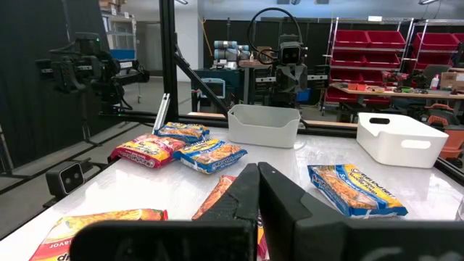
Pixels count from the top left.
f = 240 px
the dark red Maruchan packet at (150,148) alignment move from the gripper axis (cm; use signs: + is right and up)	(-18.9, -15.6)
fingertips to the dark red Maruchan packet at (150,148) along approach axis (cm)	36.2
